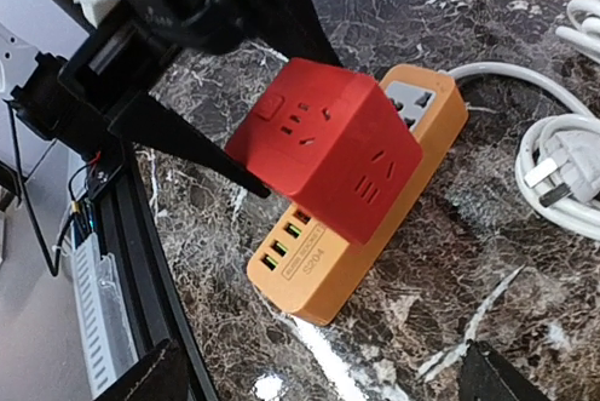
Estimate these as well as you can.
(1) With a gradient filter shading the lower part of the frame, which of the socket or the plug receives heavier shading?
Solution: The socket.
(2) Sweeping a ruler's edge bottom-to-top across the picture, which object does it meet first, the socket or the plug?
Solution: The socket.
